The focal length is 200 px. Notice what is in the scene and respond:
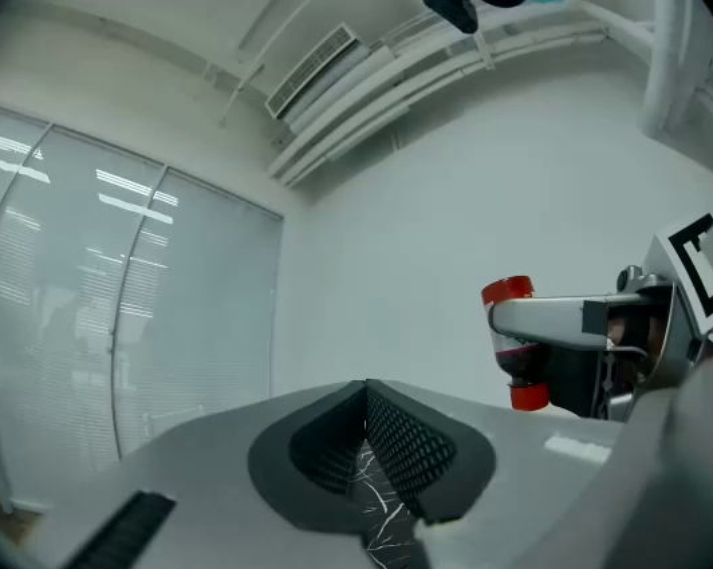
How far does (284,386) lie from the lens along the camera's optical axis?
148.6 cm

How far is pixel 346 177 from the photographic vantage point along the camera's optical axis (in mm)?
1954

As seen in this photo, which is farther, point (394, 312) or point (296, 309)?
point (296, 309)

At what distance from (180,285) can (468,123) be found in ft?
7.687

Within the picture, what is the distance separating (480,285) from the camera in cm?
86.5

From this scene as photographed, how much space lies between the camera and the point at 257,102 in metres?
1.861

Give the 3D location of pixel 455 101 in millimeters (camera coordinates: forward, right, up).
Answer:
(1199, 800, 1525)

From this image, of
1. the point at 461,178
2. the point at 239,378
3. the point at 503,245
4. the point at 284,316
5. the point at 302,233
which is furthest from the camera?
the point at 302,233

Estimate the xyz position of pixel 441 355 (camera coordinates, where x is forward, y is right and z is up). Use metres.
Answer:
(0.913, 0.412, -0.351)

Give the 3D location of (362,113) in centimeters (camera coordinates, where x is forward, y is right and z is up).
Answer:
(128.0, 3.2, 133.6)

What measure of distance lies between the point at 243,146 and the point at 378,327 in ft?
7.444

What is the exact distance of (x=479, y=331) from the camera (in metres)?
0.822

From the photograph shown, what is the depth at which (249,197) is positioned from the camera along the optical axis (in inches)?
68.41

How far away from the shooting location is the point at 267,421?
62 mm

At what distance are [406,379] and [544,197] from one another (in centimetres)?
116.4

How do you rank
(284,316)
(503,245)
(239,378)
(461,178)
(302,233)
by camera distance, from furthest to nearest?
(302,233) > (284,316) > (239,378) > (461,178) > (503,245)

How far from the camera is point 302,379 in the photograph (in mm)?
1477

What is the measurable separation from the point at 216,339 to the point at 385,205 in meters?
1.588

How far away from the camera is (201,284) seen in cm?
130.5

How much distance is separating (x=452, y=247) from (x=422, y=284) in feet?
0.858

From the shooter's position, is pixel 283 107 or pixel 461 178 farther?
pixel 283 107

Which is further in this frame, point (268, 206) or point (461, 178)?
point (268, 206)

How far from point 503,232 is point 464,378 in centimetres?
72.3
